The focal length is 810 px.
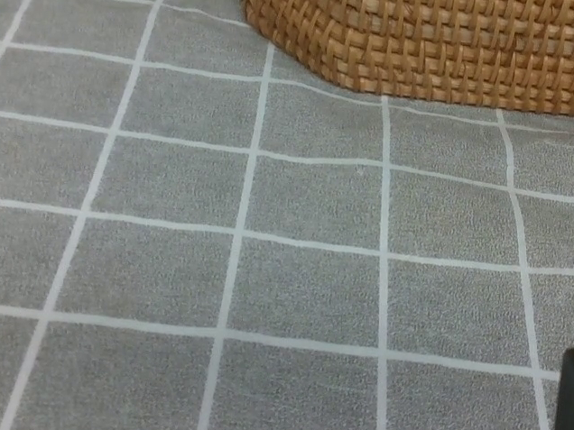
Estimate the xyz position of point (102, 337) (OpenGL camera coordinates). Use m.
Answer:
(-0.052, -0.035, -0.242)

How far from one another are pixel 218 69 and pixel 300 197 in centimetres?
7.5

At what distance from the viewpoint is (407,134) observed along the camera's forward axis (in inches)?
12.48

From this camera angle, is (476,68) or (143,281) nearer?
(143,281)

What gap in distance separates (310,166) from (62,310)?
10.1cm

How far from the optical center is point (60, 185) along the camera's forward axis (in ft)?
0.917

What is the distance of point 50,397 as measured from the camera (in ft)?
0.746

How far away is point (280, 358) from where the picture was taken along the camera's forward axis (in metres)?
0.242

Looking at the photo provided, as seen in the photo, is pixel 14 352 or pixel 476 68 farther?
pixel 476 68

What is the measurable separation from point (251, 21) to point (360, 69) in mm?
60

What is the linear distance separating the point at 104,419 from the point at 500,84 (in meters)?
0.199

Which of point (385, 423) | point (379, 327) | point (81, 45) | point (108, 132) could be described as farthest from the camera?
point (81, 45)

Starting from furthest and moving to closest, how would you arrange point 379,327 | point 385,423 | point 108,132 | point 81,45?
point 81,45 → point 108,132 → point 379,327 → point 385,423

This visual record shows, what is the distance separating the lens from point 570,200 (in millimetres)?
302

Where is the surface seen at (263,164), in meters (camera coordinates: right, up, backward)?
(-0.009, 0.018, -0.297)

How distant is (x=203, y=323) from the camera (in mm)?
248

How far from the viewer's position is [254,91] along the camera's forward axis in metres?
0.324

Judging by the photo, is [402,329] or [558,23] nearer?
[402,329]

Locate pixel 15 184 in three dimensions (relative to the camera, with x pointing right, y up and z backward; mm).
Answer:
(-88, 10, -278)

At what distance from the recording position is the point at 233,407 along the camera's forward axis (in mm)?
231

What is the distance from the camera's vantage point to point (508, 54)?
12.35 inches

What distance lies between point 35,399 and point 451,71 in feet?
0.637

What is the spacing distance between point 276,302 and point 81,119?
10.4cm
